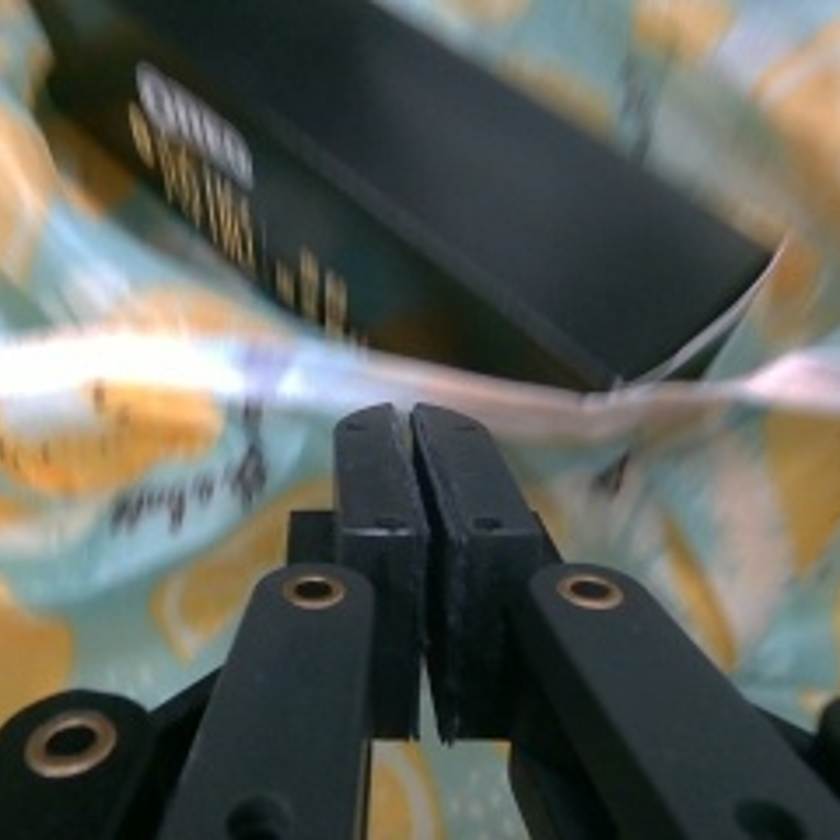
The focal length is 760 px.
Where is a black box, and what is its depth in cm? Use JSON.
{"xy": [428, 218], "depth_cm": 12.8}
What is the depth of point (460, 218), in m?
0.13
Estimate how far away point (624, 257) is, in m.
0.12
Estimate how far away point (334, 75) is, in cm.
14.8
